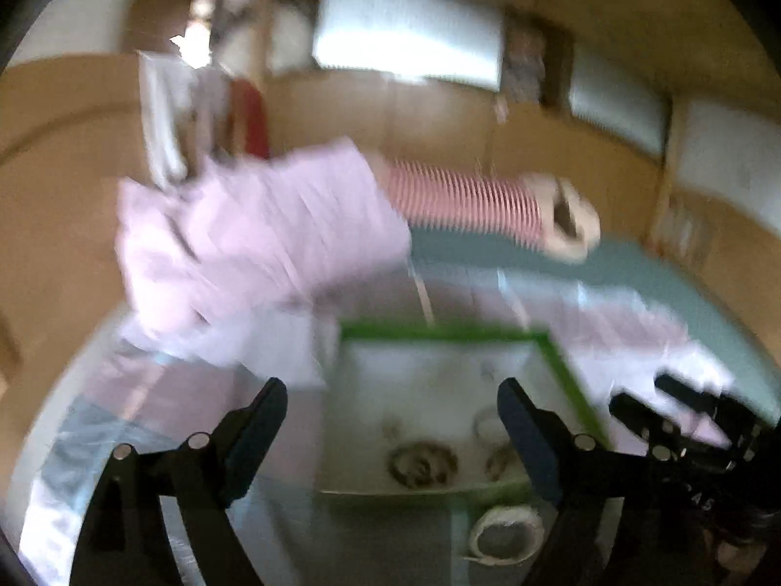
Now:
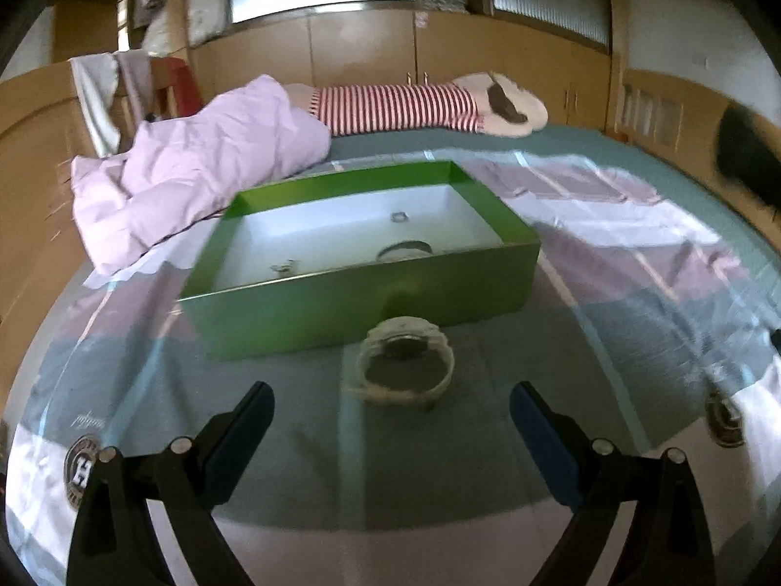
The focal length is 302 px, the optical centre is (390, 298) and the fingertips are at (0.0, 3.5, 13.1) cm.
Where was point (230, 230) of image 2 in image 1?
[337, 377]
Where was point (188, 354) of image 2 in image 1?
[287, 495]
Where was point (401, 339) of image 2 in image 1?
[513, 527]
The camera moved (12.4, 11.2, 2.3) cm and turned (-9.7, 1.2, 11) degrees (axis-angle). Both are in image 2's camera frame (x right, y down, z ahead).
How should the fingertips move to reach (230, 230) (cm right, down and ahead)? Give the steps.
Same point in image 1: (337, 377)
Lens distortion: too large to triangulate
Estimated depth ≈ 29.1 cm
Right of the camera ≈ -17.6 cm
Down from the camera ≈ -7.4 cm
From the fingertips = (right, down, depth) − fingertips = (-17.6, -7.4, 29.1) − (0.0, 3.5, 13.1) = (-17.6, -10.9, 16.0) cm
Between the fingers? no
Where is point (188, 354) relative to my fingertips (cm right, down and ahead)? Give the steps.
Same point in image 1: (287, 495)
Lens distortion: too large to triangulate
Estimated depth ≈ 22.6 cm
Right of the camera ≈ -18.5 cm
Down from the camera ≈ 5.1 cm
From the fingertips = (right, down, depth) − fingertips = (-18.5, 5.1, 22.6) − (0.0, 3.5, 13.1) = (-18.5, 1.6, 9.5) cm
Between the fingers? no
